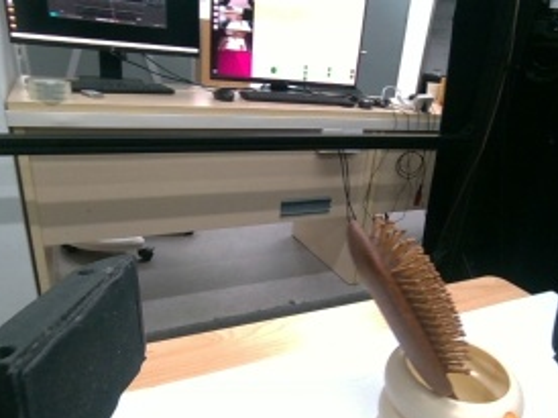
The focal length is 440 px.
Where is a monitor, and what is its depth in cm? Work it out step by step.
Location: (286, 45)
Edge pixels: (210, 44), (361, 44)
Size in the image = 361 − 210 = 151 px
Real size ≈ 61.5 cm
Distance = focal length × real size / size in the image = 440 × 61.5 / 151 = 179.2 cm
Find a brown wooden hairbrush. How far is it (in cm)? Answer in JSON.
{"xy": [400, 276], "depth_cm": 26.2}
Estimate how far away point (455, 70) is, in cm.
138.4
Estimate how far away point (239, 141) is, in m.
1.116
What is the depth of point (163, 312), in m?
1.642
